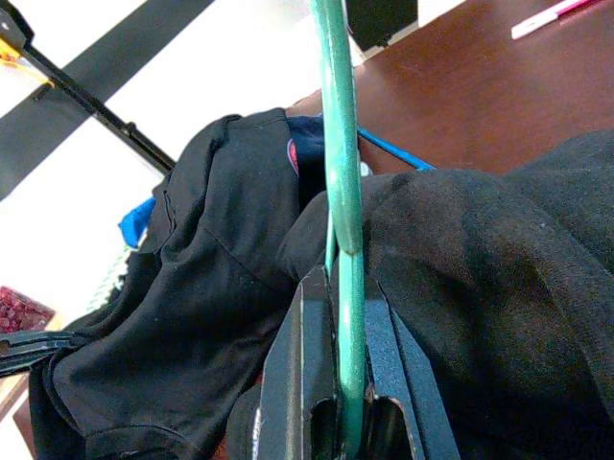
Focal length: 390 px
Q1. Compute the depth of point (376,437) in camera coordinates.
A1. 2.7 inches

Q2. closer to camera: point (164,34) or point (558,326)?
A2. point (558,326)

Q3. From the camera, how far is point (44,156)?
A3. 32.7 inches

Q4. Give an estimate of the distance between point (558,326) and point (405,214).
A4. 2.0 inches

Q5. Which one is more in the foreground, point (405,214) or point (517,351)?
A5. point (517,351)

